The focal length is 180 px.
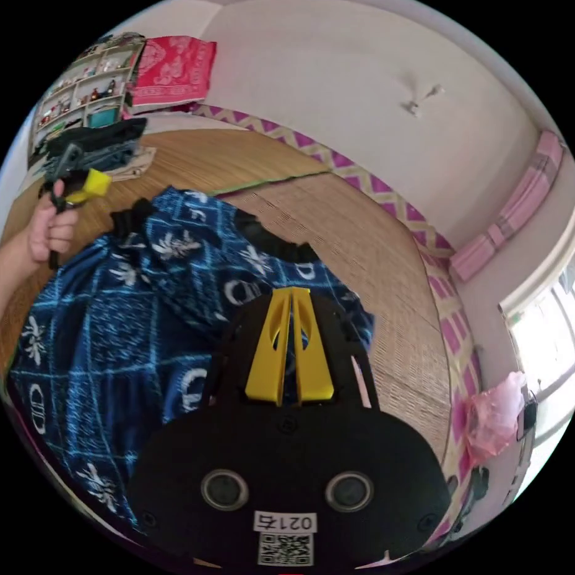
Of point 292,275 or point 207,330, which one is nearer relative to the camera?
point 207,330

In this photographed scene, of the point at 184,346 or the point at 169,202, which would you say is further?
the point at 169,202

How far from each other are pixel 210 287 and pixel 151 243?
0.135m

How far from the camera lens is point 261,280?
0.964 feet

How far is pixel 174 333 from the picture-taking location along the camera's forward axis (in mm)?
191

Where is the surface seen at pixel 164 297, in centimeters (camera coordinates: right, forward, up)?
(-16.9, 20.9, -1.3)

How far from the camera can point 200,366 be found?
0.183m

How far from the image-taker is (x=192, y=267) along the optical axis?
0.821ft

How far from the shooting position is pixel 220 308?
23.8cm

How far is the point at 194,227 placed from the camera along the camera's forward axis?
0.987 feet

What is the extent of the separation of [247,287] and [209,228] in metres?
0.152

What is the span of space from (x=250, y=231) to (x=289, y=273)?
12.7 centimetres

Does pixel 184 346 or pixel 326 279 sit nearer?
pixel 184 346

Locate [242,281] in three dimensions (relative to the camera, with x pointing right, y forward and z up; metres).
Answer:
(-0.072, 0.278, 0.009)

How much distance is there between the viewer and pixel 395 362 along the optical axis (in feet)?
1.075

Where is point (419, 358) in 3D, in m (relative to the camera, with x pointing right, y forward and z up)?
(0.353, 0.367, -0.188)

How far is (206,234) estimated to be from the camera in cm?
30.6

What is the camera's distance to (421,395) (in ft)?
0.969

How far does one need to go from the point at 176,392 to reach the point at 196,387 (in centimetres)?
2.4

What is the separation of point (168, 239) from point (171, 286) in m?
0.099

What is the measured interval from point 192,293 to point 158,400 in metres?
0.146
